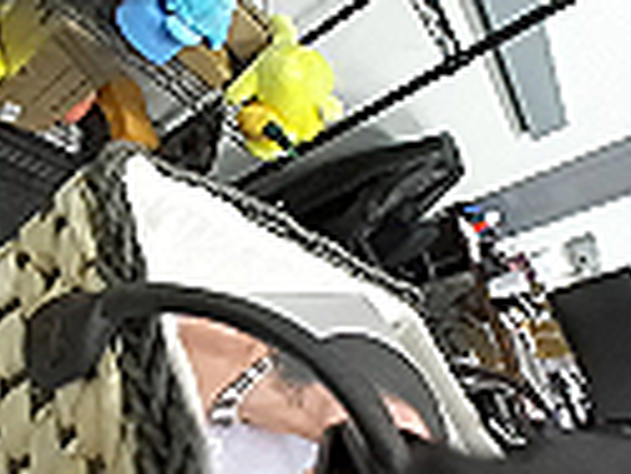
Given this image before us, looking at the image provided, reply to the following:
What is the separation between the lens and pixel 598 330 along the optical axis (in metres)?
2.04

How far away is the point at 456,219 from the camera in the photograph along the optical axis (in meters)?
2.14

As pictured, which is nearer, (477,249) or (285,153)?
(285,153)

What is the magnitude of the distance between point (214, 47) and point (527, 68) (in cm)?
101.4

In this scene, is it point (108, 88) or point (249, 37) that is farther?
point (108, 88)

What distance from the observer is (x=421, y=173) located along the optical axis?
1265 millimetres

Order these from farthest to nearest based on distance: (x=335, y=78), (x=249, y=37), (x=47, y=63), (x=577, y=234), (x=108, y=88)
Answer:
1. (x=577, y=234)
2. (x=335, y=78)
3. (x=108, y=88)
4. (x=249, y=37)
5. (x=47, y=63)

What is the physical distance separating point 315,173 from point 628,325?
1.56 m

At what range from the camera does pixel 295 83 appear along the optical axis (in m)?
0.89

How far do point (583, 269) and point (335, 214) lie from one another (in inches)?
84.49

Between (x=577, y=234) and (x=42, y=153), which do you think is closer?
(x=42, y=153)

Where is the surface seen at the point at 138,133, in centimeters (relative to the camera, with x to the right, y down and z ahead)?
(-46.4, -27.2, 116.1)

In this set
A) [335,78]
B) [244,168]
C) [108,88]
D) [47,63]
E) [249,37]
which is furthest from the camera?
[244,168]

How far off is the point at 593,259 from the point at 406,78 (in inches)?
77.27

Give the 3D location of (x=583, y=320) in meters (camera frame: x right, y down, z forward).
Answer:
(1.174, 0.369, 2.086)

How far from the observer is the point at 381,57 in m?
1.36

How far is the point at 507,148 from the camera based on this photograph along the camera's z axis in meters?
1.83

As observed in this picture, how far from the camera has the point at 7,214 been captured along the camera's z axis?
41.19 inches

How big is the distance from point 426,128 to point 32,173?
1.26 meters

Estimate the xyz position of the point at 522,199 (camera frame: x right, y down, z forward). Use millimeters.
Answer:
(941, -172, 2161)

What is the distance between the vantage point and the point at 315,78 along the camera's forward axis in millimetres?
920

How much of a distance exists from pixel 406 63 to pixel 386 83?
0.08 m

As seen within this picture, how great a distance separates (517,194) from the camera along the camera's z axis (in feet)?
6.95
